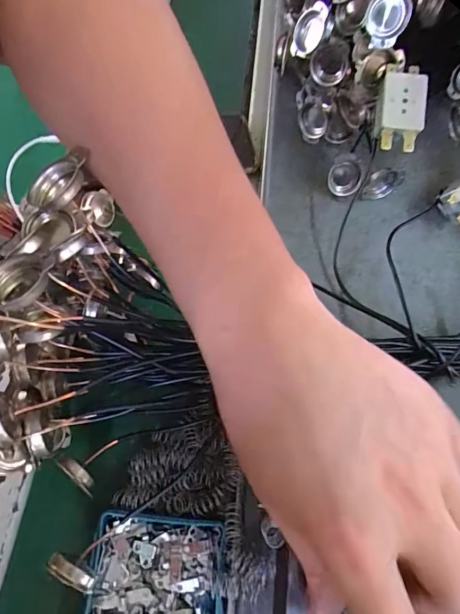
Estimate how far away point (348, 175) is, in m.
0.320
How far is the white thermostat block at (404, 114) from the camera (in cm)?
27.7
